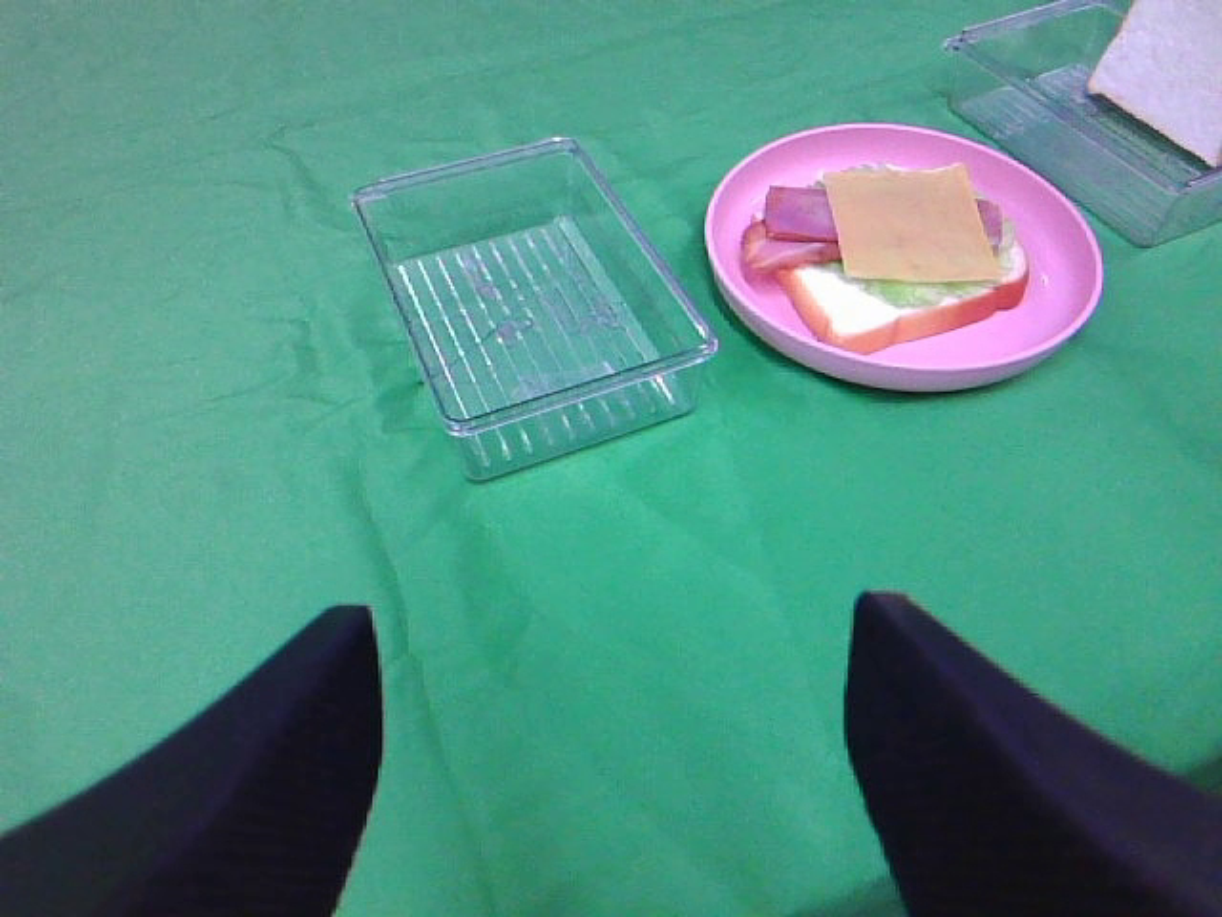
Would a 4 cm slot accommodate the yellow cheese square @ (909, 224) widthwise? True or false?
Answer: false
